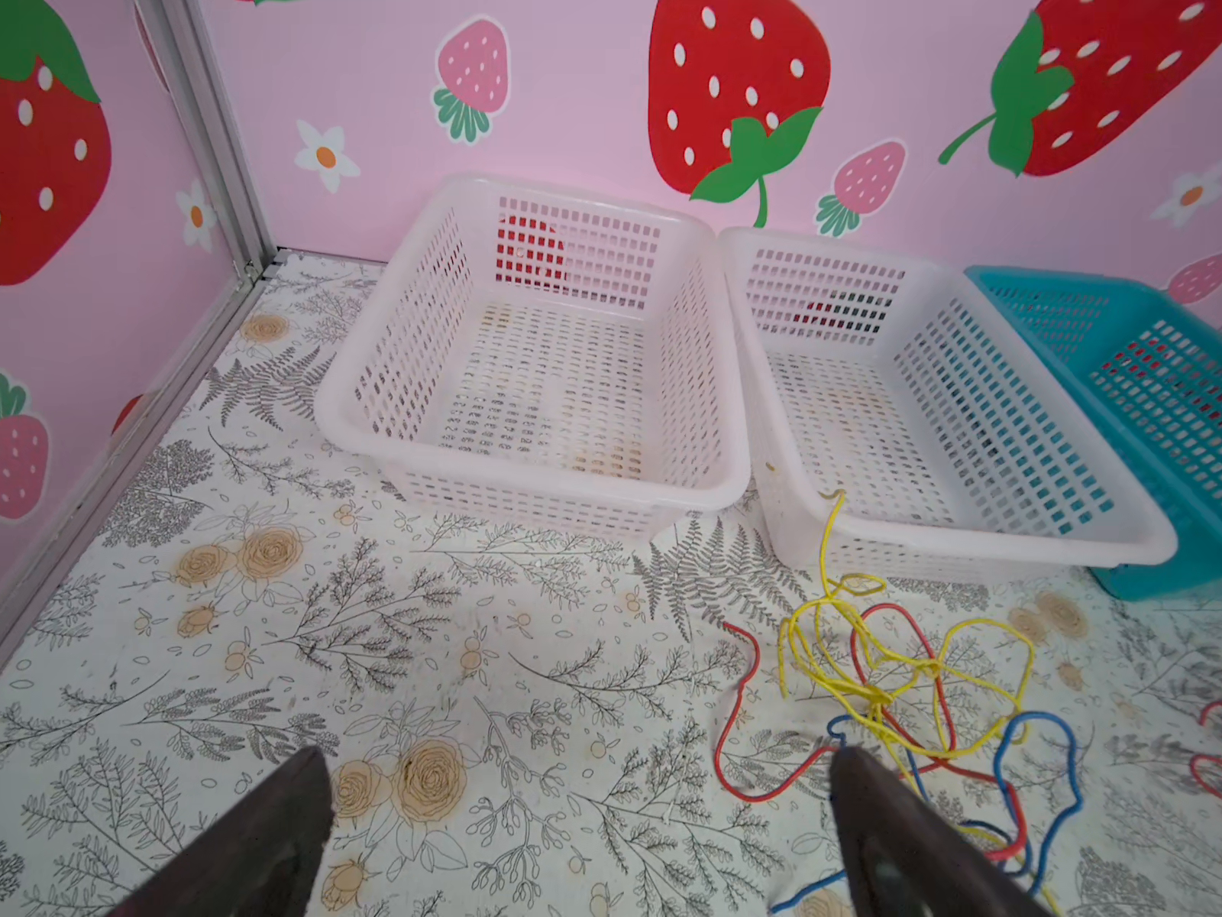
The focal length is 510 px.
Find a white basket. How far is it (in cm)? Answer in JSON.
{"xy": [531, 380], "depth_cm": 48.2}
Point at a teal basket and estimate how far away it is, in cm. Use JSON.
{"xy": [1168, 387], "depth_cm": 55.4}
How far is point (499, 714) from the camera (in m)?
0.310
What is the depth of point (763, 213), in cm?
56.3
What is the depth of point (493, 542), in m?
0.381
